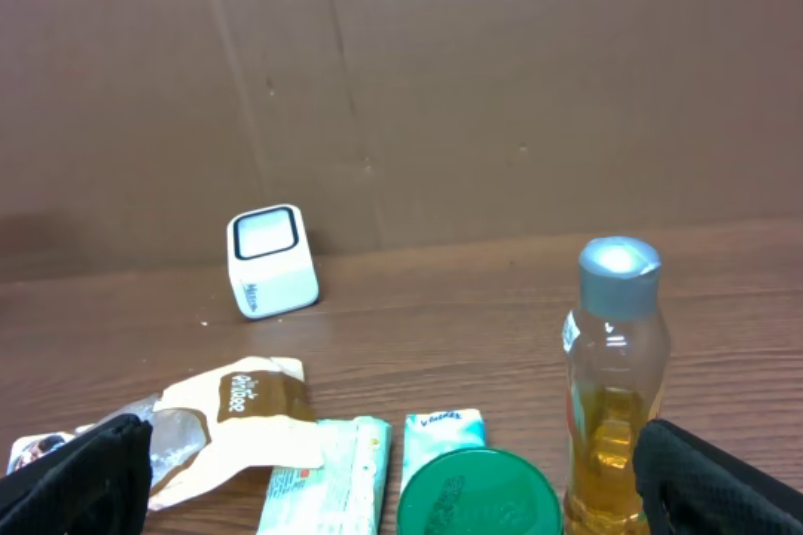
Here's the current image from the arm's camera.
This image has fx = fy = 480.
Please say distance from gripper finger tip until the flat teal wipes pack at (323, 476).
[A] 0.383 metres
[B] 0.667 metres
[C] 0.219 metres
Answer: [C] 0.219 metres
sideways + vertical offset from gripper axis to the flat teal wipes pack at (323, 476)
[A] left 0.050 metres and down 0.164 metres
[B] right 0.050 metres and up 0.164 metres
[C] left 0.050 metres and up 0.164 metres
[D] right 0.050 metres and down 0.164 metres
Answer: [A] left 0.050 metres and down 0.164 metres
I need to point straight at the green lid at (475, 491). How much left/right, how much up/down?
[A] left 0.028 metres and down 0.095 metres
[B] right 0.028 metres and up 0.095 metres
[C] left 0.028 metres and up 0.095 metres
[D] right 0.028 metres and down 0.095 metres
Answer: [D] right 0.028 metres and down 0.095 metres
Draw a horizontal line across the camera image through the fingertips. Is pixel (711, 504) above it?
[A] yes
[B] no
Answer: [B] no
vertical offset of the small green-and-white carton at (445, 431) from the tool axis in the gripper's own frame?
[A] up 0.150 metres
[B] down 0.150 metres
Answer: [B] down 0.150 metres
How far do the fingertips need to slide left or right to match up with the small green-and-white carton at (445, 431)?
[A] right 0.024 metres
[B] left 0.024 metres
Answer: [A] right 0.024 metres
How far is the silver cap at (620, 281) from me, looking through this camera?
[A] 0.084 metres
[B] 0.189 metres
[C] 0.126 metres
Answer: [B] 0.189 metres
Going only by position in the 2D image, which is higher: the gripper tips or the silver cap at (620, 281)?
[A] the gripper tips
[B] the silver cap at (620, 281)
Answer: [B] the silver cap at (620, 281)
